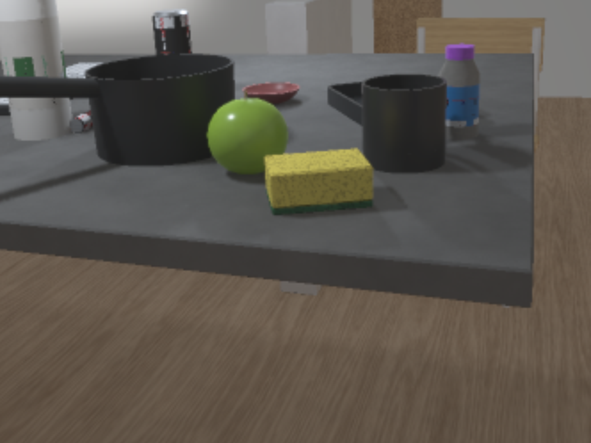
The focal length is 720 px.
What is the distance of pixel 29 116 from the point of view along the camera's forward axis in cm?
88.4

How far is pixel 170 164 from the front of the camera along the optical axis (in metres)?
0.772

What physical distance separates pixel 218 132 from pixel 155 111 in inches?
3.60

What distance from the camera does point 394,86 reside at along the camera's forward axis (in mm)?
762

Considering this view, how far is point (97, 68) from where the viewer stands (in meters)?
0.833

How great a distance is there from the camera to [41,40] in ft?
2.812

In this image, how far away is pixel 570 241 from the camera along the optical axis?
9.157ft

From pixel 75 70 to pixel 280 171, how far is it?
808 mm

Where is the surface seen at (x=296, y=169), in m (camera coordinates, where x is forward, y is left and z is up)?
(0.619, 0.000, 0.045)

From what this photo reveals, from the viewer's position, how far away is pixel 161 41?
1.020 m

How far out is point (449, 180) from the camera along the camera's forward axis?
2.267 feet

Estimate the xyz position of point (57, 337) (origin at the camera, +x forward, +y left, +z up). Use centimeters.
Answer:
(226.3, 74.7, -35.8)

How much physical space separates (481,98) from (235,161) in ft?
1.461
